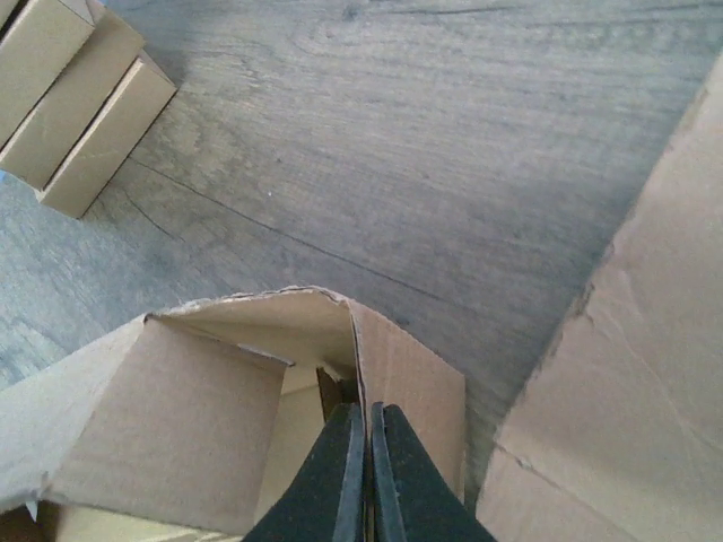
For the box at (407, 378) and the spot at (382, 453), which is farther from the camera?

The box at (407, 378)

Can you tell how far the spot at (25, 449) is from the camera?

About 3.8in

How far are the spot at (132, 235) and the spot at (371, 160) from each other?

About 7.4in

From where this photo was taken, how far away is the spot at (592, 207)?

About 6.1in

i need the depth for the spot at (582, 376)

About 5.2in

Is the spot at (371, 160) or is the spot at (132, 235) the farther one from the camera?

The spot at (132, 235)

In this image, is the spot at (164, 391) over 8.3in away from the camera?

No

